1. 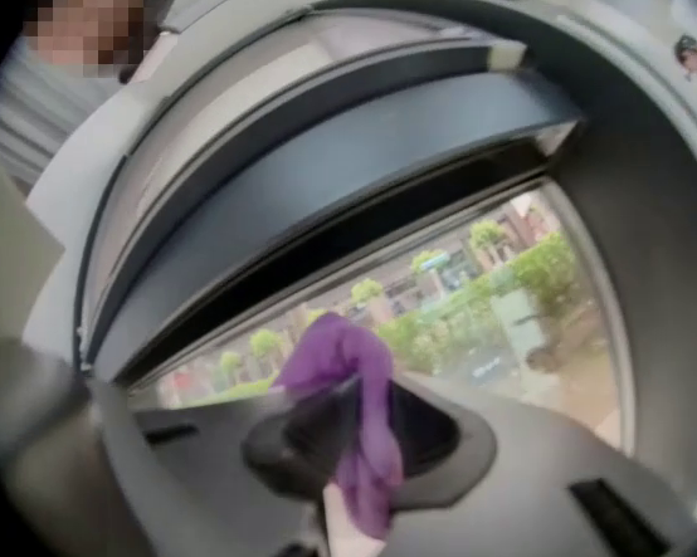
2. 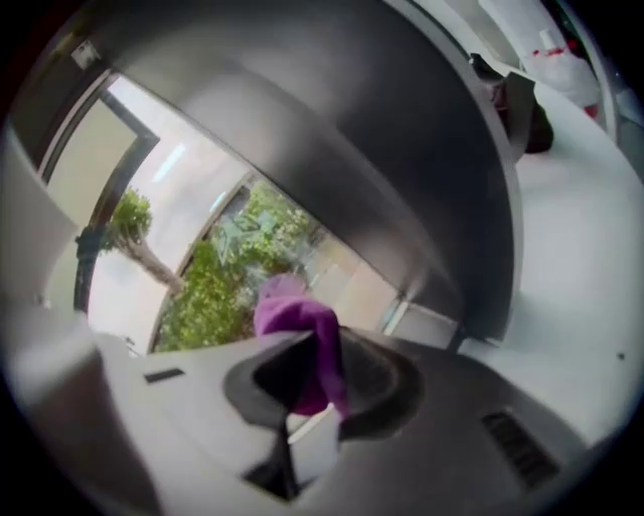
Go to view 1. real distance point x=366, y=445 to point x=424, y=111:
19 cm
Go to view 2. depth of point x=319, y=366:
10 cm
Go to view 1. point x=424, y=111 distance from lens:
7 cm
